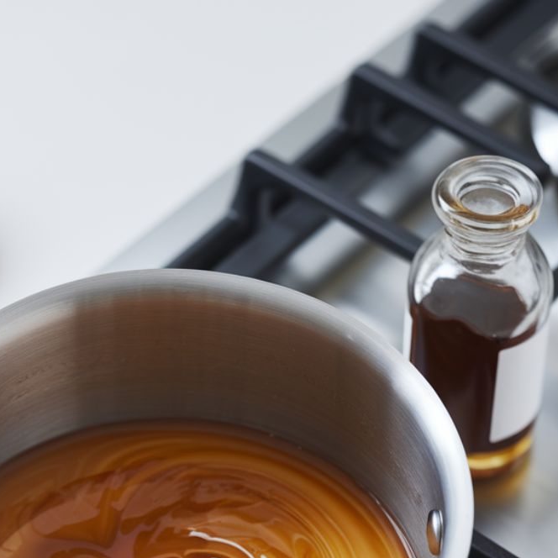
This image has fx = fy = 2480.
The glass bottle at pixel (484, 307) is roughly 1.5 inches across.
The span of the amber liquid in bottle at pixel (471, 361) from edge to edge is 1.4 inches.
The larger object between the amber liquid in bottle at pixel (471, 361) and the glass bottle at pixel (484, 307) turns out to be the glass bottle.
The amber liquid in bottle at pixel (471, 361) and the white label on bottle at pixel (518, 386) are 0.6 inches apart.
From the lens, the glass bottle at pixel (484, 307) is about 27.7 inches away.
